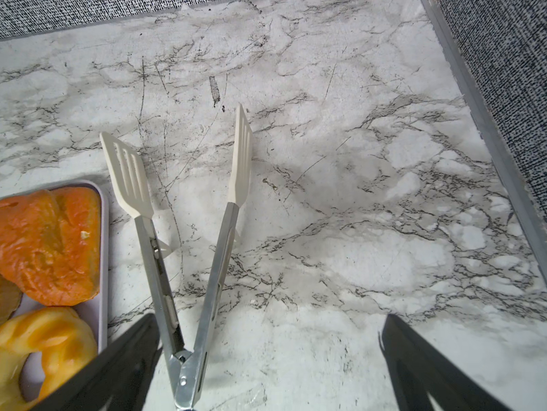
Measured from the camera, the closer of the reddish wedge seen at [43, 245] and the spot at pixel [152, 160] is the reddish wedge seen at [43, 245].
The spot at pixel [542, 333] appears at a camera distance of 194 millimetres.
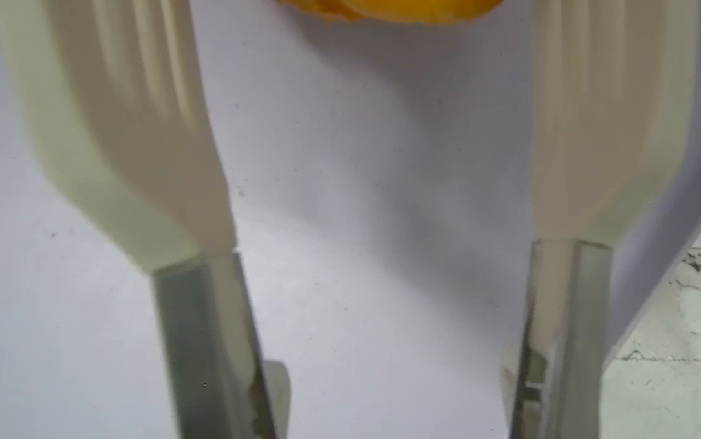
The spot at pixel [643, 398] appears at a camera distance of 173 millimetres.
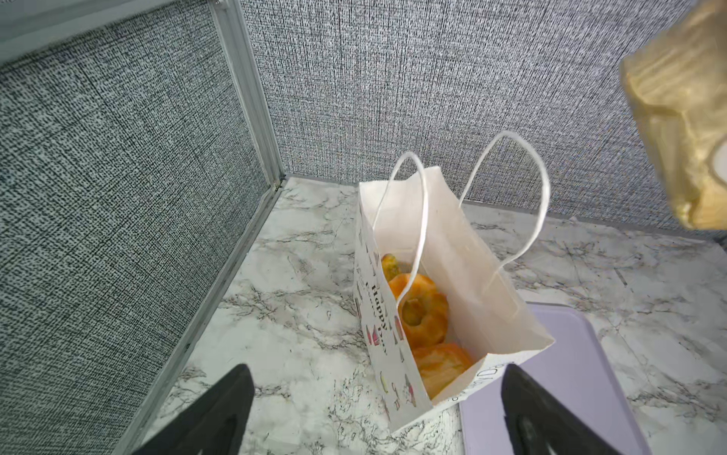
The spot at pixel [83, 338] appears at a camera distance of 329 millimetres.
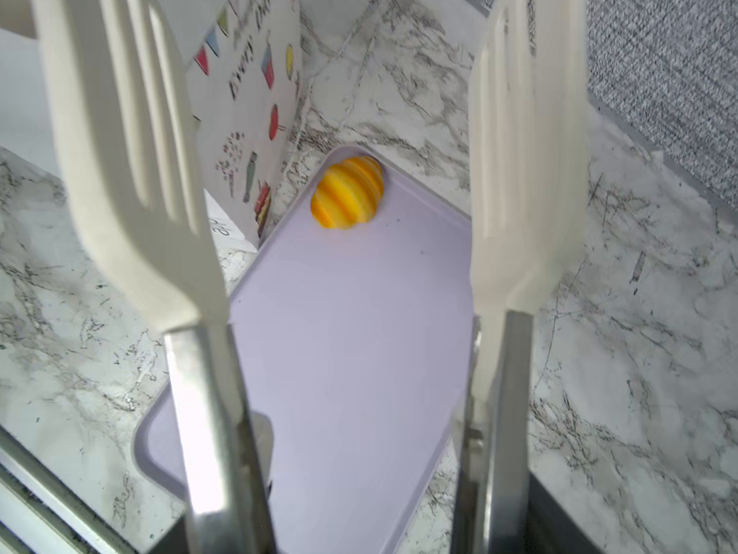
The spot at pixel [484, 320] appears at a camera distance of 72 millimetres.
